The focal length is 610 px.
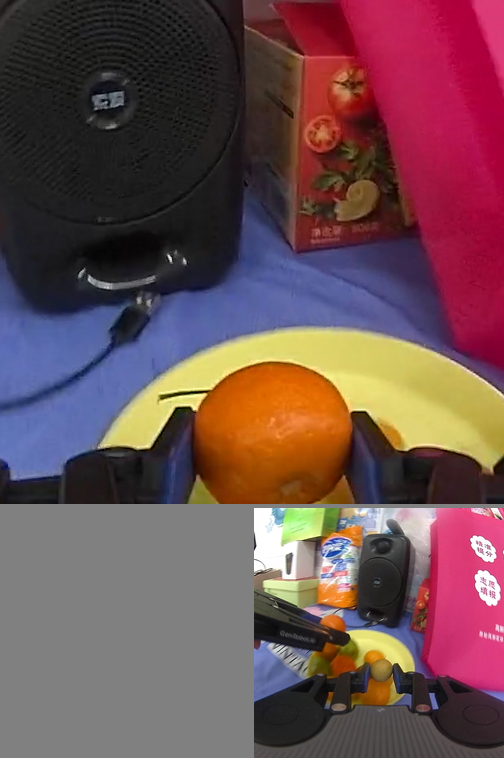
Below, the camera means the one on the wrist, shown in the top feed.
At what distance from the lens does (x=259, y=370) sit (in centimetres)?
13.9

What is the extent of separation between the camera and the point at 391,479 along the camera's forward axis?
10.5 cm

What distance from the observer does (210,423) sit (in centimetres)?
13.2

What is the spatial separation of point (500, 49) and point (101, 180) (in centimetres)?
17.8

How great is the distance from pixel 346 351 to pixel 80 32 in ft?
0.582

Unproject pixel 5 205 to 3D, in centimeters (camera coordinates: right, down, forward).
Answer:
(-11.2, -2.2, 26.1)

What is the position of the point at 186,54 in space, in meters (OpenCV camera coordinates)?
(-0.028, -0.084, 0.248)

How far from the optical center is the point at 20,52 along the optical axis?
0.226 metres

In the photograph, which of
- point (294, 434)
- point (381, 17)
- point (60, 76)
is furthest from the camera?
point (381, 17)

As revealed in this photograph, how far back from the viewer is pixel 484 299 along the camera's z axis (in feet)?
0.837

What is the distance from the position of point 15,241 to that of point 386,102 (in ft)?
0.612

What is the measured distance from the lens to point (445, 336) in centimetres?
28.9

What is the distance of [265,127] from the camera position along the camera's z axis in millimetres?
343

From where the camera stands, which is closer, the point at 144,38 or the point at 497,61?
the point at 497,61

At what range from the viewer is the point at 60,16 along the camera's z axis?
22.4 centimetres

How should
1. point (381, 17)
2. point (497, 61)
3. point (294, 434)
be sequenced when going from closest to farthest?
point (294, 434), point (497, 61), point (381, 17)

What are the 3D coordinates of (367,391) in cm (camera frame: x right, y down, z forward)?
(5.0, 6.1, 25.6)

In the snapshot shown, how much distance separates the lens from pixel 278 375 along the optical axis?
0.446 ft

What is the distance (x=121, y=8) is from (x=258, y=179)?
0.162 metres

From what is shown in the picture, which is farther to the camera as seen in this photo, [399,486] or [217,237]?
[217,237]

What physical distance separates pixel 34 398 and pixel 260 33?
0.228 m

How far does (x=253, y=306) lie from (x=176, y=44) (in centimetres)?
13.5

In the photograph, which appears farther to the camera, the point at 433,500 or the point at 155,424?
the point at 155,424
